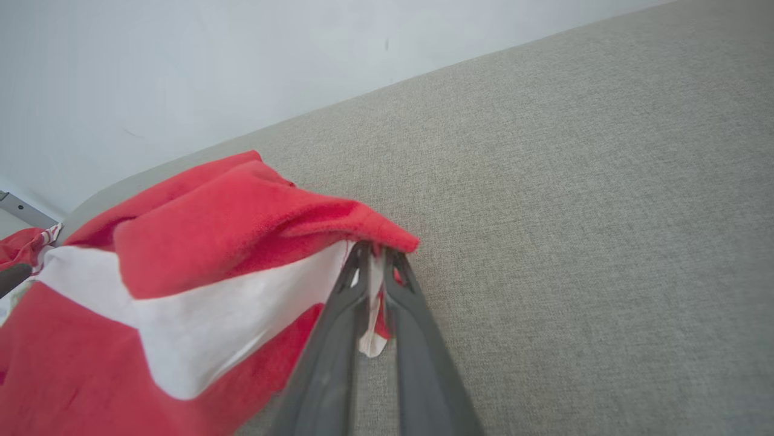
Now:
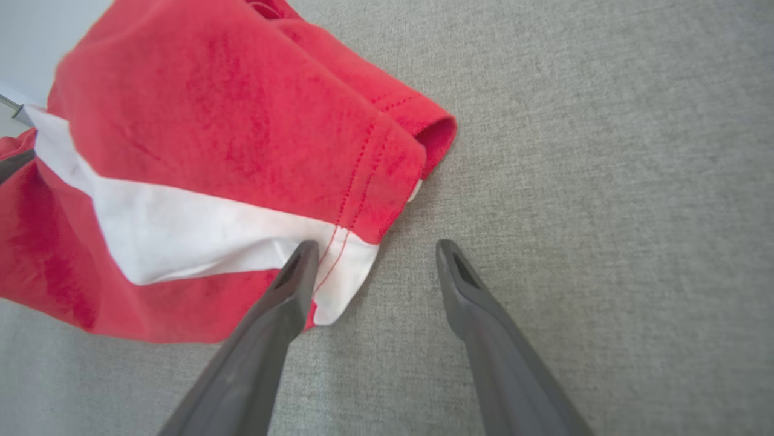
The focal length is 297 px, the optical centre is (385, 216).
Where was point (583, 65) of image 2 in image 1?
[459, 260]
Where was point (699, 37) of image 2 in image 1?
[528, 246]
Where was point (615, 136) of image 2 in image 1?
[473, 316]
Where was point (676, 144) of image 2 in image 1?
[508, 325]
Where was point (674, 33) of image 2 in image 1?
[514, 241]
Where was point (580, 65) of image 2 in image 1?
[457, 259]
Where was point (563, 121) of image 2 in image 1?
[444, 301]
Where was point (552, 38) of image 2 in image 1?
[442, 235]
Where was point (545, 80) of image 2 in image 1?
[436, 268]
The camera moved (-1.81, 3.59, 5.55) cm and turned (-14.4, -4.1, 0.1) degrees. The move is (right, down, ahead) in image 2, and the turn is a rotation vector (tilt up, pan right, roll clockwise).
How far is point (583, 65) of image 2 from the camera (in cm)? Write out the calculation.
In image 1: (459, 260)
Lens distortion: small
Corrected for the turn = (459, 260) rotated by (14.4, 4.1, -0.1) degrees = (482, 185)
Shift in y = 185 − 65 = 120 px
Pixels from centre = 185 − 216 = -31 px
Depth = (focal length × move down − pixels from centre × move ahead) / shift = (297 × 3.59 − (-31) × 5.55) / 120 = (1066.23 − (-172.05)) / 120 = 1238.28 / 120 = 10.3 cm
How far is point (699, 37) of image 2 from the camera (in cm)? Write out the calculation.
In image 1: (528, 246)
Lens distortion: too large to triangulate
Depth by eye ≈ 8.9 cm
